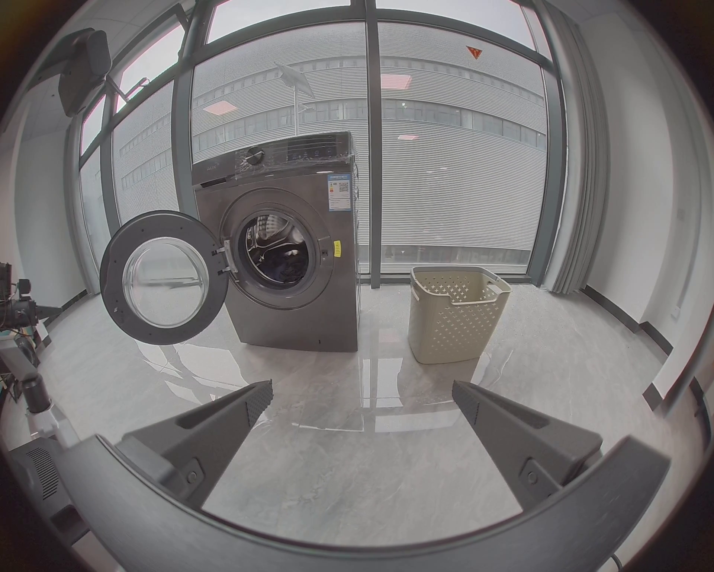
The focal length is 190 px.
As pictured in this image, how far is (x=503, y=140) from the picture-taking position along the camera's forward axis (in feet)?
3.194

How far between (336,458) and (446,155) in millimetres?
1638

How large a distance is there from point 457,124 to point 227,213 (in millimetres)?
1425

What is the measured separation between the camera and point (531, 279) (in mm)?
1420

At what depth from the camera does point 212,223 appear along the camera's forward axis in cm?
59.3

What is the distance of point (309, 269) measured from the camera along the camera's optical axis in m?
0.660

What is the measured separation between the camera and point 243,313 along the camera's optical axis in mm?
771

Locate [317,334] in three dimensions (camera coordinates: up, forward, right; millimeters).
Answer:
(-205, 794, -174)

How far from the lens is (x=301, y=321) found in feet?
2.515

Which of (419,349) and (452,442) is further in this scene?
(419,349)

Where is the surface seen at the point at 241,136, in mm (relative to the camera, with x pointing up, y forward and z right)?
(1065, 1031, -841)

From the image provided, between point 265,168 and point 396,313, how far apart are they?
95.4 centimetres

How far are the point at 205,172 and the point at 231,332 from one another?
820 millimetres

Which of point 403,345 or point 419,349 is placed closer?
point 419,349

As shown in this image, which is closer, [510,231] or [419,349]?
[419,349]

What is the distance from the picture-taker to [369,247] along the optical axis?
52.31 inches

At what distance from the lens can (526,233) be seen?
4.309ft
